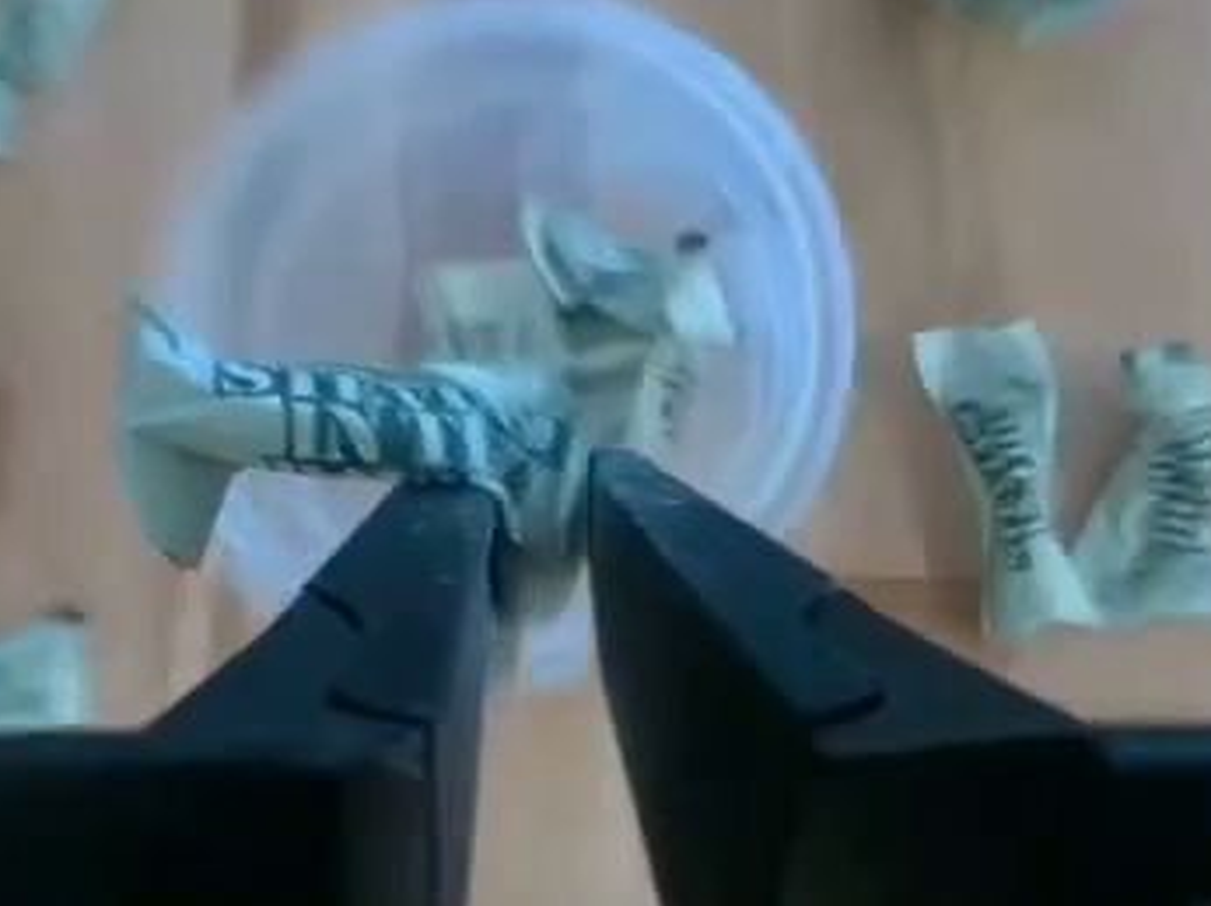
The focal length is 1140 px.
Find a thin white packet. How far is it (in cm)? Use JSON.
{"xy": [985, 362], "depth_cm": 22.5}
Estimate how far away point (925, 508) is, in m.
0.229
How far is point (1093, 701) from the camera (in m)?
0.216
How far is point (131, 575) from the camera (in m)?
0.265
